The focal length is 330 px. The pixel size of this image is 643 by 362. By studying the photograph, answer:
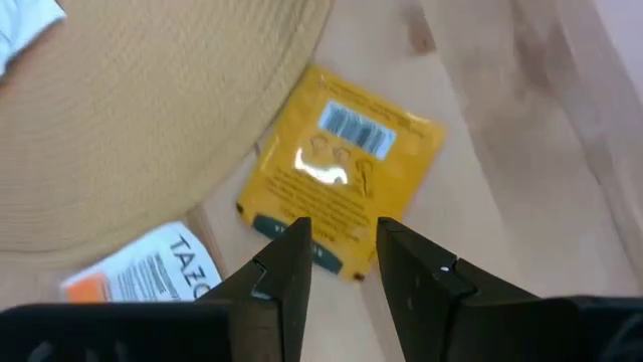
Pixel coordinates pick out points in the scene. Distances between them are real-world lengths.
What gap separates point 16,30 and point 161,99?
8.7 centimetres

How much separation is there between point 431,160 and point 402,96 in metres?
0.029

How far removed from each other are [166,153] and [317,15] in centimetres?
9.4

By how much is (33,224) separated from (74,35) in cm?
10.1

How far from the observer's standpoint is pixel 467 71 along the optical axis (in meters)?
0.129

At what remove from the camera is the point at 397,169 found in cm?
13.2

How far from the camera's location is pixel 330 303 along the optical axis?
5.66 inches

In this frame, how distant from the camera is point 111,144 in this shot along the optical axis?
0.161 metres

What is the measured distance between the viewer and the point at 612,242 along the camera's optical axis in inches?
4.79

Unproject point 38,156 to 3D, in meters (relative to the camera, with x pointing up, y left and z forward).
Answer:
(0.013, 0.148, 0.170)

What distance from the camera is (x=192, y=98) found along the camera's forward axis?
0.151 meters

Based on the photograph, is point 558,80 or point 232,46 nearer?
point 558,80

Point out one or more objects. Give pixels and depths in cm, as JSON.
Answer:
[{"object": "yellow square foil tea sachet", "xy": [341, 188], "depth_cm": 13.6}]

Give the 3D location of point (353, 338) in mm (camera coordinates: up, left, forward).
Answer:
(-69, -15, 142)

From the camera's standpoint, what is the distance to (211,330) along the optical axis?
0.114ft

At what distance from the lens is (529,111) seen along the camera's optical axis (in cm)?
12.5
